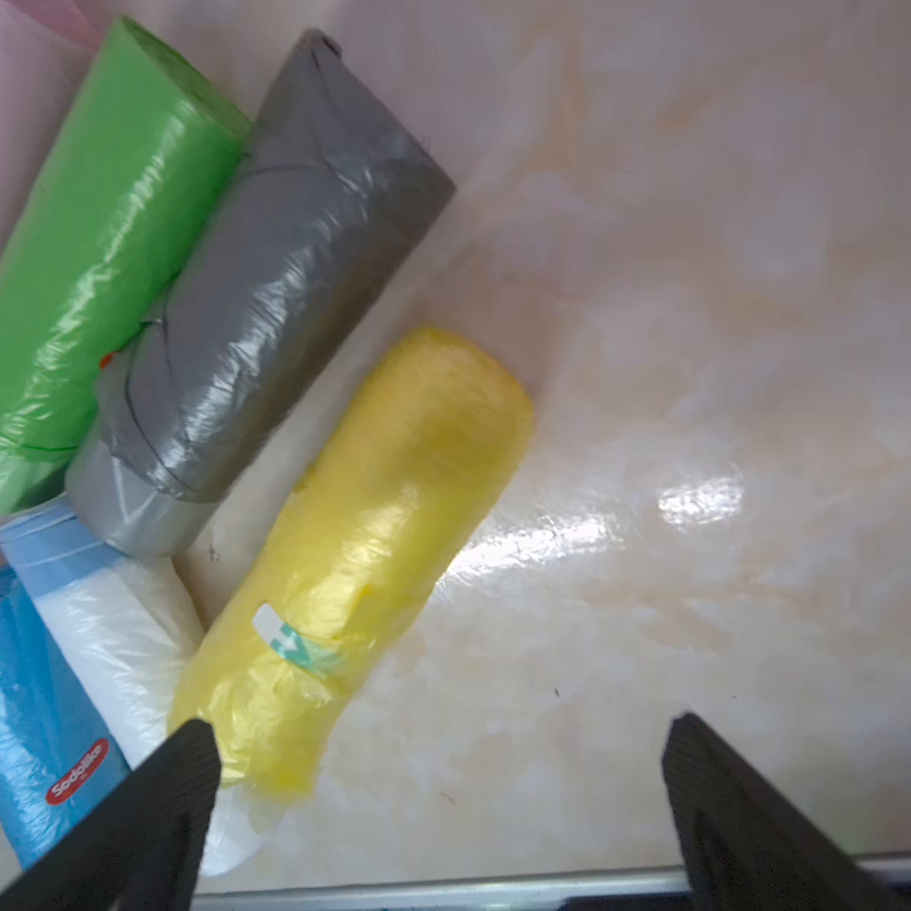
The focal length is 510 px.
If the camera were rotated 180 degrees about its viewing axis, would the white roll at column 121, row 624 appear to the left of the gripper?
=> No
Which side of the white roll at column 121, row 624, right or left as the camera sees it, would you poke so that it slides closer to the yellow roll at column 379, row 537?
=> Left
